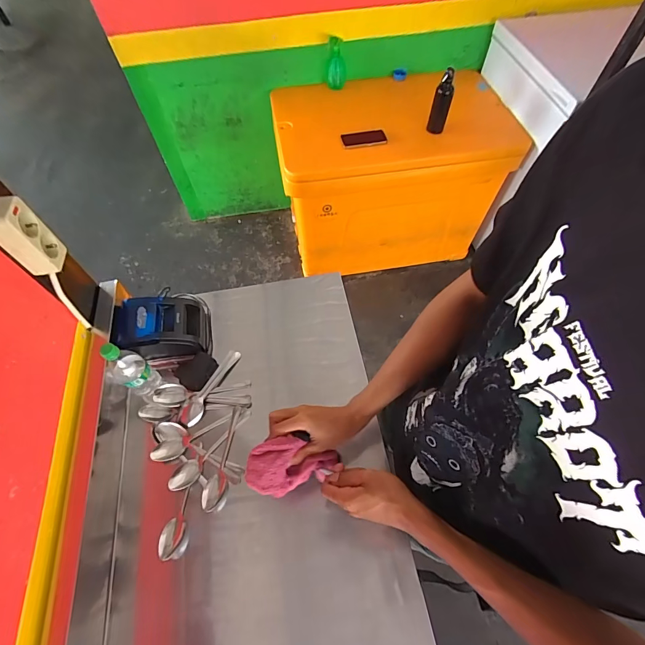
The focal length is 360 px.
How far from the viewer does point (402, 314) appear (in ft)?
5.902

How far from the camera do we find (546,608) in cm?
33.8

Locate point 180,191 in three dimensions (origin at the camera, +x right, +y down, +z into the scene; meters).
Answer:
(-0.805, -0.742, 2.039)

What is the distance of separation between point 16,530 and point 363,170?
134.0 cm

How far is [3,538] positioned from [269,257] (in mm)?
1703

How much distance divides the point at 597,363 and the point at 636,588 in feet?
0.436

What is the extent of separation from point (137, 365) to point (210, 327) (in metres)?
0.164

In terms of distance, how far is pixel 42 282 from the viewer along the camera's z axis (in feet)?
1.929

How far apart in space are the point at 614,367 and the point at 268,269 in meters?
1.875

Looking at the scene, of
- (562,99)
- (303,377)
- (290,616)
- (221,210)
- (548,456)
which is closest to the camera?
(548,456)

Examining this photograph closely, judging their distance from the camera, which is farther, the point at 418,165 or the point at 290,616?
the point at 418,165

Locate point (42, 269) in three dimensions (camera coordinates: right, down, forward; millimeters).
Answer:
(-440, -84, 565)

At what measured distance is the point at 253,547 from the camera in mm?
581

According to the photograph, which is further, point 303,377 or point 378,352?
point 378,352

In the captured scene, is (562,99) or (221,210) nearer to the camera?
(562,99)

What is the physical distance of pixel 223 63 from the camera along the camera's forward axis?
4.962ft

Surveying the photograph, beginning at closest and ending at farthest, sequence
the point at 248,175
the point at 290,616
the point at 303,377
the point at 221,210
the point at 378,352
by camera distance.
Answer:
1. the point at 290,616
2. the point at 303,377
3. the point at 378,352
4. the point at 248,175
5. the point at 221,210

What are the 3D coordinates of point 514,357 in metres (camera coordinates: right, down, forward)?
(0.153, 0.028, 0.287)

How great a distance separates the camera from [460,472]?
41.9cm

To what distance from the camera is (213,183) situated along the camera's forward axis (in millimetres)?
1998

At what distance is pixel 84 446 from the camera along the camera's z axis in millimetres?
687

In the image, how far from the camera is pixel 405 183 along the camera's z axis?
4.708 feet

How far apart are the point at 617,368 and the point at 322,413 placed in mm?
381
